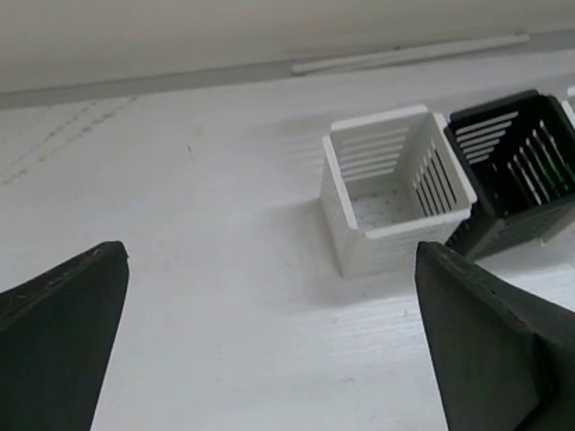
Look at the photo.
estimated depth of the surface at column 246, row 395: 40 centimeters.
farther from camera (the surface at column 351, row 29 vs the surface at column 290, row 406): The surface at column 351, row 29.
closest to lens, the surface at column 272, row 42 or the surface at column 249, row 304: The surface at column 249, row 304.
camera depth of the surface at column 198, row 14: 47 centimeters.
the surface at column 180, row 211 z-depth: 46 centimeters.
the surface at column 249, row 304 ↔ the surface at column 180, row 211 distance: 10 centimeters.
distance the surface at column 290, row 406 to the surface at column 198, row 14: 33 centimeters.
